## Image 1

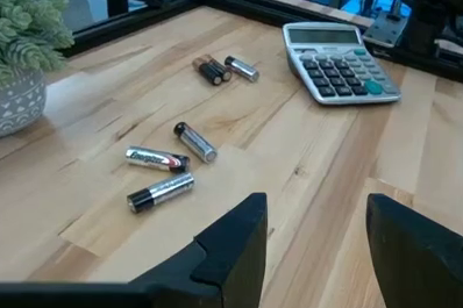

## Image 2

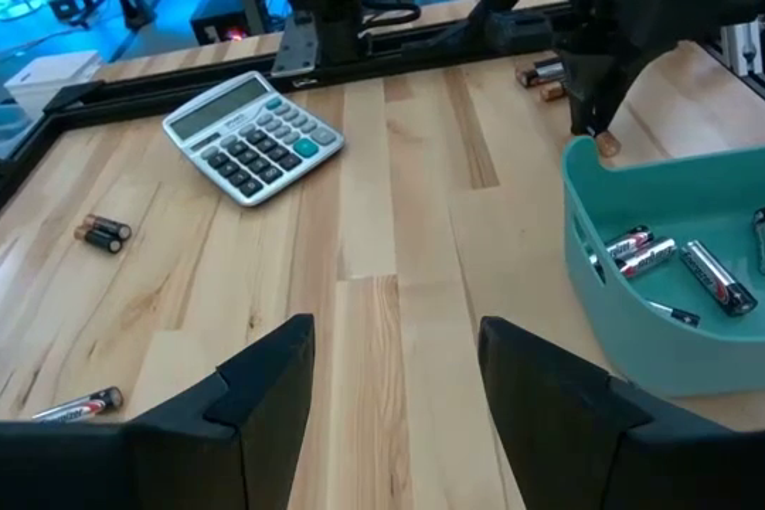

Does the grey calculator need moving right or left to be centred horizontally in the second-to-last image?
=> left
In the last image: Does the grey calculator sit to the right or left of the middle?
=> left
